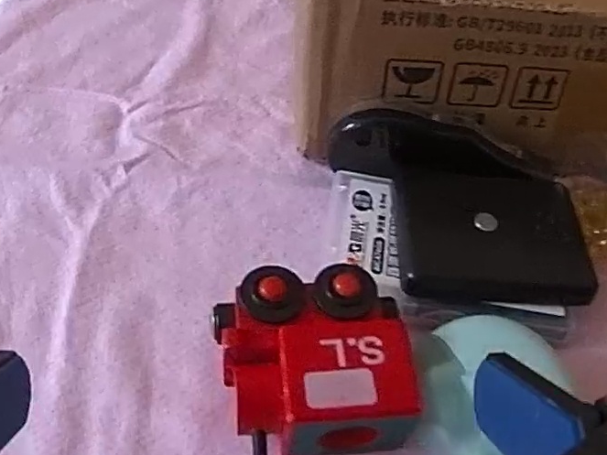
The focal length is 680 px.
[INFO] the red toy car at pixel (x=319, y=360) grasp width: 5.1 centimeters
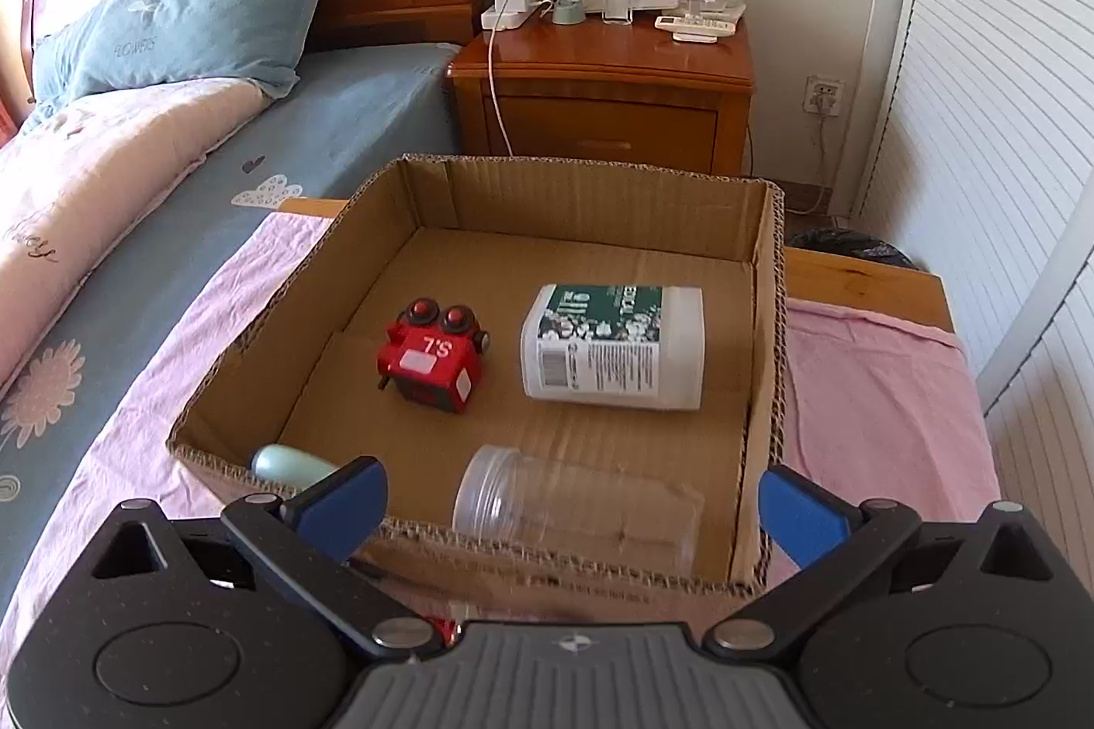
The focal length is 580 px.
[INFO] the white bottle at pixel (x=631, y=347) grasp width: 8.2 centimeters
